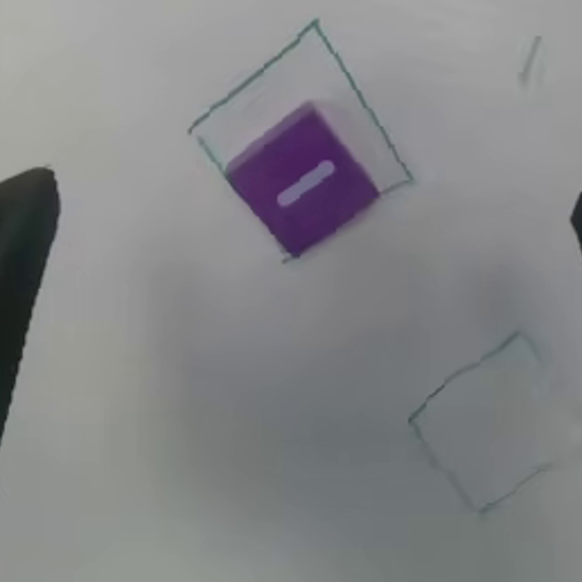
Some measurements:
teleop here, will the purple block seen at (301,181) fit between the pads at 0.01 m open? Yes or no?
No
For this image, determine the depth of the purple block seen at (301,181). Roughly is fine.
0.20 m from the camera.
